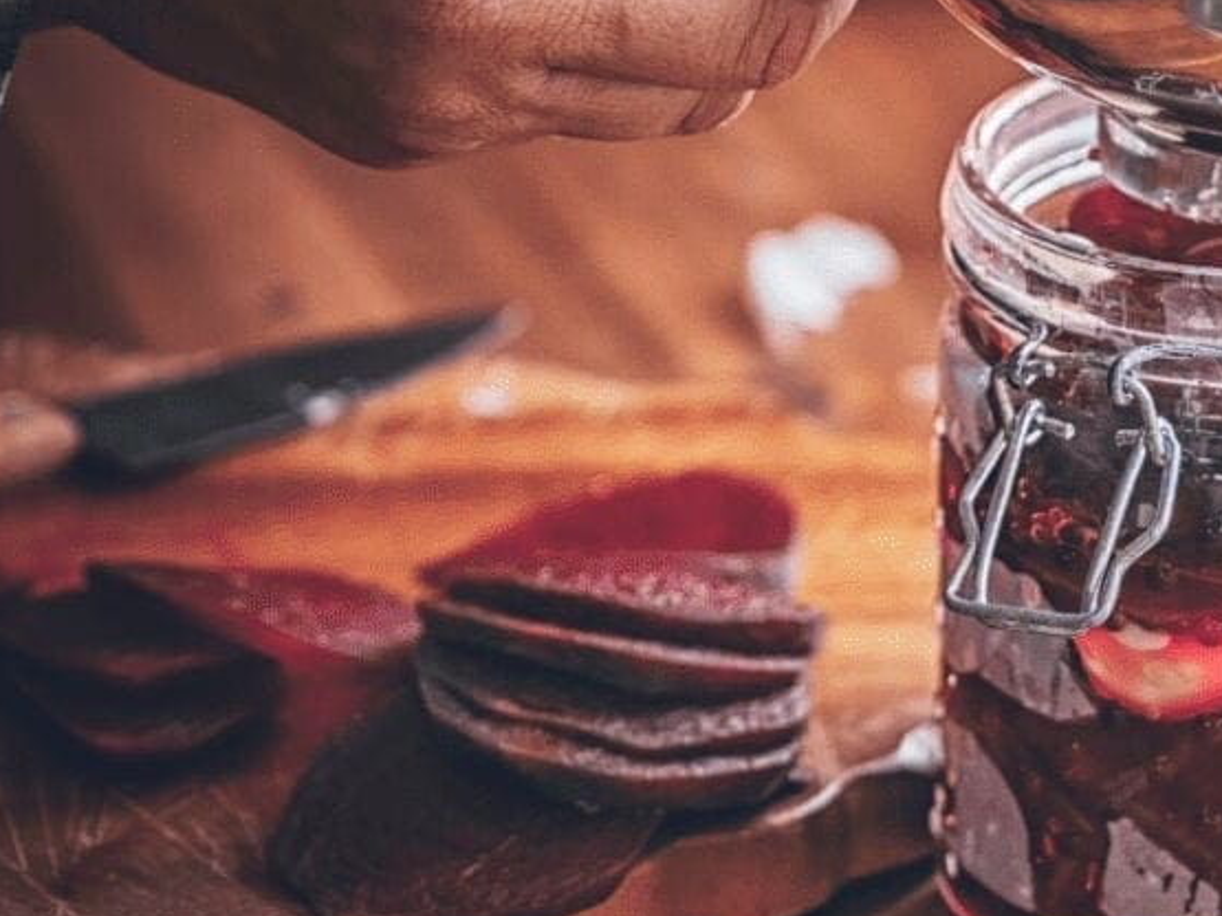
Measured along its longest side, the metal jar latch at [1007, 474] is about 4.4cm.
A gripper closing on the metal jar latch at [1007, 474] needs an opening of about 2.9cm.
